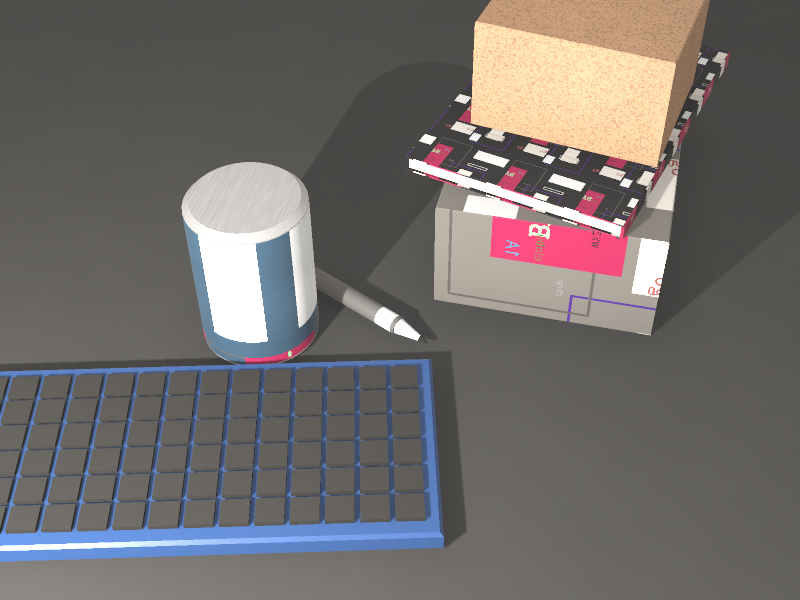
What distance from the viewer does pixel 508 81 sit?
71.4cm

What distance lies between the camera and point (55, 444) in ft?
2.145

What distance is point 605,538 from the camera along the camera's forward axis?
624mm

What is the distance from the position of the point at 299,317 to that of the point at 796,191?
15.30 inches

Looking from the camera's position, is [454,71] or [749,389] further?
[454,71]

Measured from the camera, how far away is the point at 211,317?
69.6 cm

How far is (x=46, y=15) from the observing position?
1.026m

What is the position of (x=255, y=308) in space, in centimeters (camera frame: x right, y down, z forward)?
(-8.6, 0.5, 67.7)

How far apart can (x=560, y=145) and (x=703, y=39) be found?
0.328m

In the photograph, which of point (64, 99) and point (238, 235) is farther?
point (64, 99)

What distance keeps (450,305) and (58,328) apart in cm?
25.6

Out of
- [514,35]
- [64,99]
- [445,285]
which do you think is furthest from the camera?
[64,99]

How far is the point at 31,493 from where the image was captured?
62.9cm

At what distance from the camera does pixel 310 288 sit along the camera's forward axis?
0.700m

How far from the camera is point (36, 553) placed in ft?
2.003

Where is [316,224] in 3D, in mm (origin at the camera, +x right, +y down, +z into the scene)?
(-60, -54, 816)

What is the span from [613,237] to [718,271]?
0.128 m
